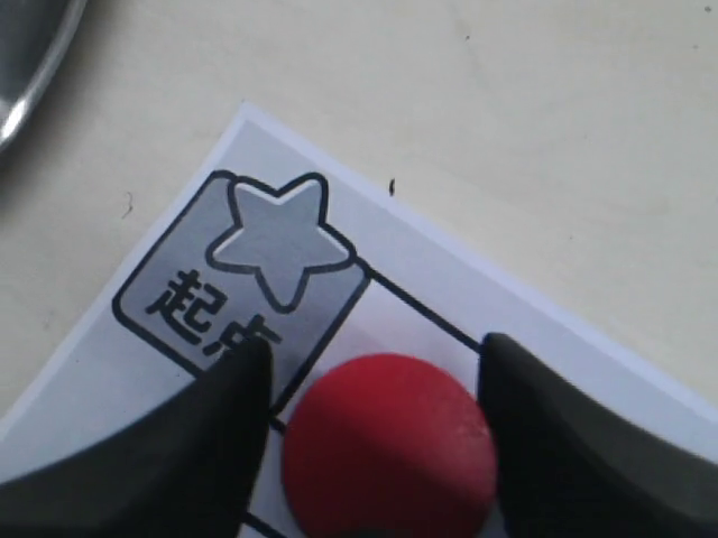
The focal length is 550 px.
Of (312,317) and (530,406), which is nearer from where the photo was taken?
(530,406)

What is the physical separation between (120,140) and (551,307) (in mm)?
127

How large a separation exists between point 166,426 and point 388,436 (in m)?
0.034

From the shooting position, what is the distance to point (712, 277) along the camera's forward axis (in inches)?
5.74

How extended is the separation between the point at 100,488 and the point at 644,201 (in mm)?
143

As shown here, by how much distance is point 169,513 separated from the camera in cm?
6.3

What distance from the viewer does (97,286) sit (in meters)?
0.149

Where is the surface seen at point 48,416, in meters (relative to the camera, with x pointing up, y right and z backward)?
(-0.043, -0.079, -0.142)

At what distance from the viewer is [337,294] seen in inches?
5.79

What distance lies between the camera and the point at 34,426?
0.466ft

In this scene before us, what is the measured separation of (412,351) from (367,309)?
0.016m

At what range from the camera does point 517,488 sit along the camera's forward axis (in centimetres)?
9.6

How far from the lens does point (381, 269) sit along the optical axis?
14.8 centimetres

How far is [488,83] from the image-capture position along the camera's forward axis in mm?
159

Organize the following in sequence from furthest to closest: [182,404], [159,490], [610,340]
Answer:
[610,340] → [182,404] → [159,490]

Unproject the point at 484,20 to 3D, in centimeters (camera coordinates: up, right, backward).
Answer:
(6.6, 3.7, -16.3)

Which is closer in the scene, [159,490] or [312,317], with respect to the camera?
[159,490]

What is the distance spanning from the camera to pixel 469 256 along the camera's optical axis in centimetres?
14.8

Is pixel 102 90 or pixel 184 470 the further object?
pixel 102 90

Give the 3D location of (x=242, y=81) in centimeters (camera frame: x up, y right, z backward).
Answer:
(4.8, -3.3, -16.1)

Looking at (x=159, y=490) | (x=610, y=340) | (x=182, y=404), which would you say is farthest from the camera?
(x=610, y=340)

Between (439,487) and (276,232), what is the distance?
8.4 cm

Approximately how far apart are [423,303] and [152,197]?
3.15 inches
